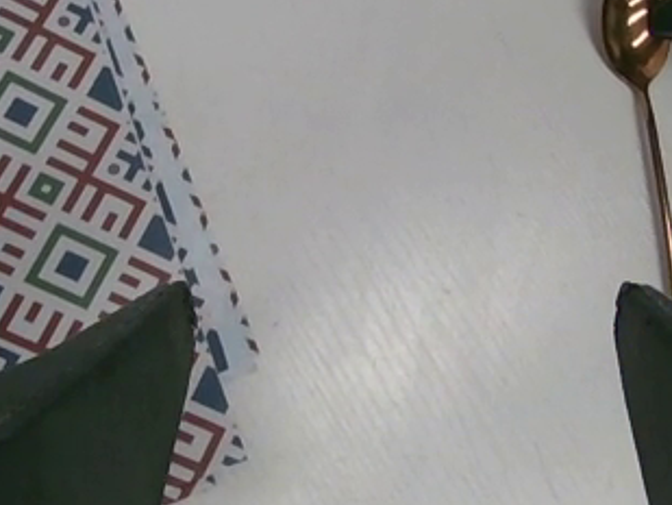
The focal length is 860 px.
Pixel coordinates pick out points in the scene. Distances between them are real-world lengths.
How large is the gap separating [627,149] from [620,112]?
18 millimetres

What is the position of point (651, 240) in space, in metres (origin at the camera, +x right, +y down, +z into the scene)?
(0.146, -0.005, 0.383)

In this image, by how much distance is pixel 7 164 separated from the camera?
1.075 ft

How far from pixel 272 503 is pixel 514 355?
0.12m

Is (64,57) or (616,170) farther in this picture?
(616,170)

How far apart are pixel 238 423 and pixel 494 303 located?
0.384 feet

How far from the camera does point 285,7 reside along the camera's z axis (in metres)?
0.36

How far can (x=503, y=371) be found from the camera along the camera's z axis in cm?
36.1

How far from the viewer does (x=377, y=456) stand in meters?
0.34

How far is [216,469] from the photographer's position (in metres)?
0.33

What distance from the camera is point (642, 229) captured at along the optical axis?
38.3 cm

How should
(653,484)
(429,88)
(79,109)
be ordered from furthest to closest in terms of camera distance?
(429,88), (79,109), (653,484)

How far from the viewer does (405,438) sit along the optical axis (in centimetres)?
34.8

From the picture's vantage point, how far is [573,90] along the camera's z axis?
15.18 inches

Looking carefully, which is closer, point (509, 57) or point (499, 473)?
point (499, 473)

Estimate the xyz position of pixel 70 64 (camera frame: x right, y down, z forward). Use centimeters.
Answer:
(-10.3, -7.3, 33.7)

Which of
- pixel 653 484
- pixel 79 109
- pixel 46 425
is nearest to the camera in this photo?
pixel 46 425

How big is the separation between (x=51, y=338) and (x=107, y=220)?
0.05 metres

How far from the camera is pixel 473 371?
358 millimetres

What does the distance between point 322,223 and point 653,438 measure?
0.773ft

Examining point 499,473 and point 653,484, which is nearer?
point 653,484

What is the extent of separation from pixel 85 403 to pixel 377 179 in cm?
26.3

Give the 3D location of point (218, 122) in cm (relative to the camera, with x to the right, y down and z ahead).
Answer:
(-4.7, -5.3, 35.0)
